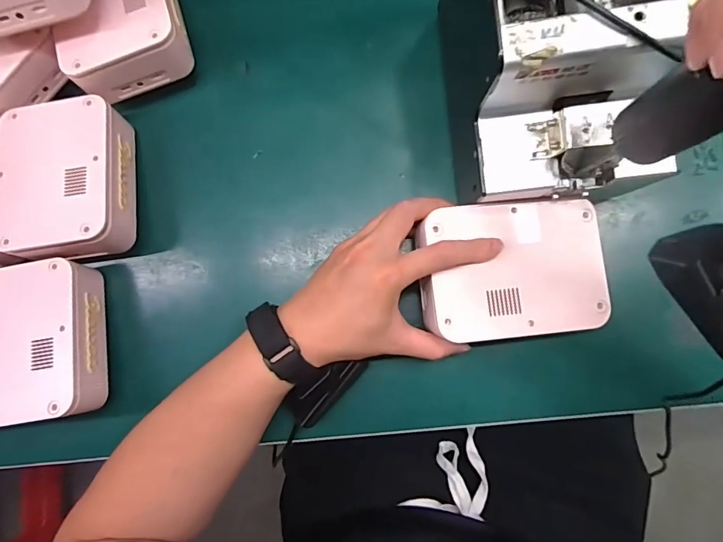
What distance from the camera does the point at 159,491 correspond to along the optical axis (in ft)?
0.965

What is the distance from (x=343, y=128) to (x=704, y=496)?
4.139ft

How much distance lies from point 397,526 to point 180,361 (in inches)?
10.53

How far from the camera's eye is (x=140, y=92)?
1.222 feet

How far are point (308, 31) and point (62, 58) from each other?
21.0cm

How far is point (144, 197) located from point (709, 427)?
4.352 feet

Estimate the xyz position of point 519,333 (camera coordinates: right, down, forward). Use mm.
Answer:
(112, 44, 318)

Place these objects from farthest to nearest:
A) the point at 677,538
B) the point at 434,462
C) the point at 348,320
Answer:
the point at 677,538 → the point at 434,462 → the point at 348,320

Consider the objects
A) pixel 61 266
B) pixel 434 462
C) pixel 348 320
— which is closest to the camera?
pixel 348 320

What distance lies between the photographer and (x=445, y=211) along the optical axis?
1.060 feet

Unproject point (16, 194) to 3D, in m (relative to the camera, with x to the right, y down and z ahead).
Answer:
(-0.280, -0.062, 0.335)

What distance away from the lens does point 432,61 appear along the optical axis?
377 mm

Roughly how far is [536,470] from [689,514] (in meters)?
0.961

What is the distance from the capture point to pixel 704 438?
3.631 feet

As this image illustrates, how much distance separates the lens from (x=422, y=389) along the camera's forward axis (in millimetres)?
393

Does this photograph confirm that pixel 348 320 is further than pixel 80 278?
No

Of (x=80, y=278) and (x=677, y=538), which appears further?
(x=677, y=538)

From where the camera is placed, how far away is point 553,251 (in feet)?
1.071

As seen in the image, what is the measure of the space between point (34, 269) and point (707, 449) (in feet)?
4.585

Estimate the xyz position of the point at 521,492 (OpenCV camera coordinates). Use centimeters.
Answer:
(16.1, 22.6, 45.4)

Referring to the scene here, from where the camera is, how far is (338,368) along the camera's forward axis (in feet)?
1.110

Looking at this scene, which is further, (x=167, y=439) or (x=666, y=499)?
(x=666, y=499)

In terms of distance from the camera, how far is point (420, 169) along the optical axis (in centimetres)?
38.6
